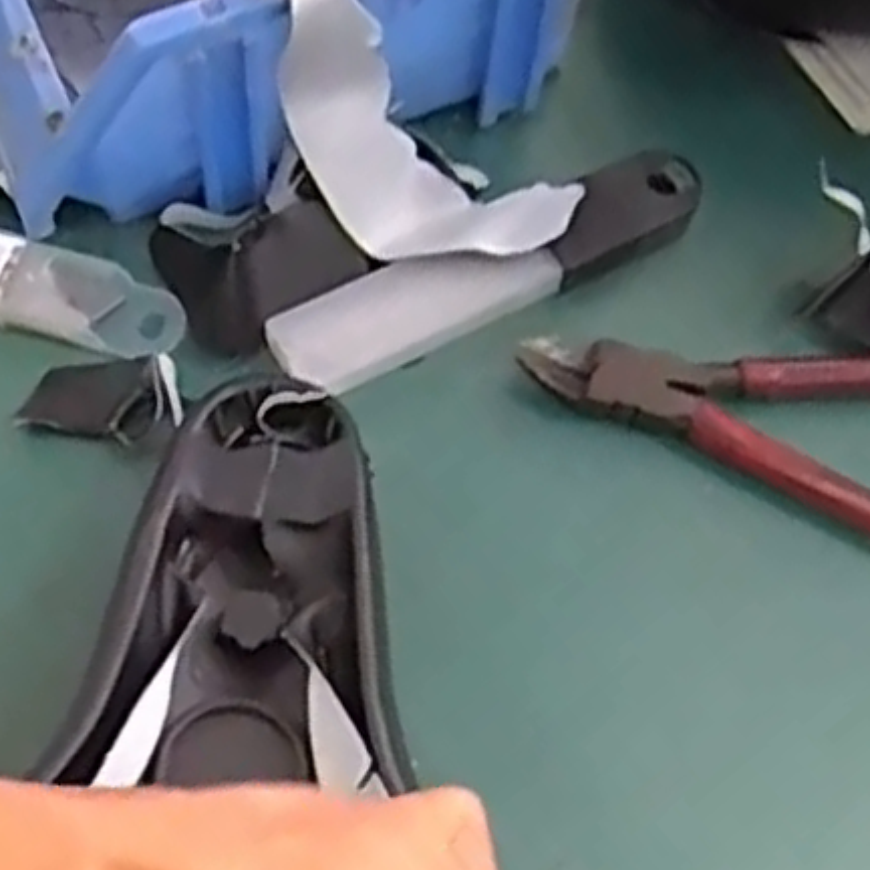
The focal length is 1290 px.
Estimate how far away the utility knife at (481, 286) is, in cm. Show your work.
Opposite edges: (280, 367), (698, 175)
Physical size across the view ≈ 12.7 cm
Apparent size = sqrt((698 - 280)^2 + (367 - 175)^2) = 460 px
Depth = focal length * physical size / apparent size = 1290 * 12.7 / 460 = 35.6 cm
